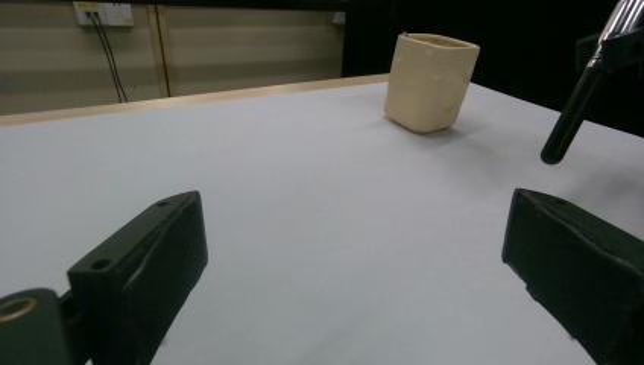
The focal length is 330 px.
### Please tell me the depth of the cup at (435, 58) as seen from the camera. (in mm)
approximately 371 mm

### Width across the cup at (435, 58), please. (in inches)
approximately 3.8 in

